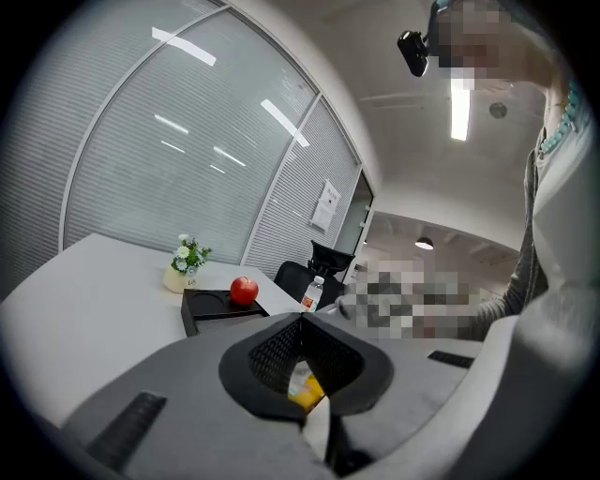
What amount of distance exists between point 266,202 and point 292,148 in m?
0.486

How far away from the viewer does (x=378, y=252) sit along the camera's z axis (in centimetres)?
364.2

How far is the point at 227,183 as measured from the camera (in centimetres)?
75.0

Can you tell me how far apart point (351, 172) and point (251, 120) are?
1.344m

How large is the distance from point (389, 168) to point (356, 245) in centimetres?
184.0

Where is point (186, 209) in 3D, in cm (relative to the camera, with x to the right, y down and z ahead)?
(-61.4, -16.9, 63.3)

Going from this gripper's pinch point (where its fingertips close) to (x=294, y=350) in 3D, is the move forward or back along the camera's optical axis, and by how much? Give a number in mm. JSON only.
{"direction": "back", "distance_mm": 20}

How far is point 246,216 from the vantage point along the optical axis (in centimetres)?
89.5

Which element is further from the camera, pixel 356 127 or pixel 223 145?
pixel 356 127

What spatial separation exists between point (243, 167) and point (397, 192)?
2767 millimetres

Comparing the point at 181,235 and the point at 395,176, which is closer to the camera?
the point at 181,235

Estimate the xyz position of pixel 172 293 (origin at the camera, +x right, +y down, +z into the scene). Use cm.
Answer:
(-41.7, 17.3, 35.1)

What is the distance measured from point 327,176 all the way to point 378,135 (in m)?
1.658

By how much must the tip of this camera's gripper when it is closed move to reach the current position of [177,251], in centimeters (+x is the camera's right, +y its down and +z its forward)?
(-36.5, -2.2, 22.7)

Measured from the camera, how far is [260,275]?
890mm

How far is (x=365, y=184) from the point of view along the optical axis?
2.123 m

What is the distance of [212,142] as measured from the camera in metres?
0.612

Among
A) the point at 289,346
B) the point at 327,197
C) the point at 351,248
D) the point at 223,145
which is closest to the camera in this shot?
the point at 289,346

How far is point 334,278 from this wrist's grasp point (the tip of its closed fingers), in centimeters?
90.1

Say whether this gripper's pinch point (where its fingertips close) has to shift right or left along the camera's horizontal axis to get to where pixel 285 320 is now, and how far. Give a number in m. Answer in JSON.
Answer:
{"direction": "left", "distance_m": 0.019}

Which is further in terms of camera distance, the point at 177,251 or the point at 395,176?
the point at 395,176

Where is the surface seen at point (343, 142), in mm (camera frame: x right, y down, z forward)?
(497, -1125, 1398)

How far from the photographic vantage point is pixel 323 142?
3.889 feet

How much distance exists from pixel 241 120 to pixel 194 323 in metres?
1.012

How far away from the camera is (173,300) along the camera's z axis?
1.085ft

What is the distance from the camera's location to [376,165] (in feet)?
6.876

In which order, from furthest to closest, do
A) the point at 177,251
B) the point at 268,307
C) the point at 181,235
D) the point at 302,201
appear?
1. the point at 302,201
2. the point at 268,307
3. the point at 181,235
4. the point at 177,251
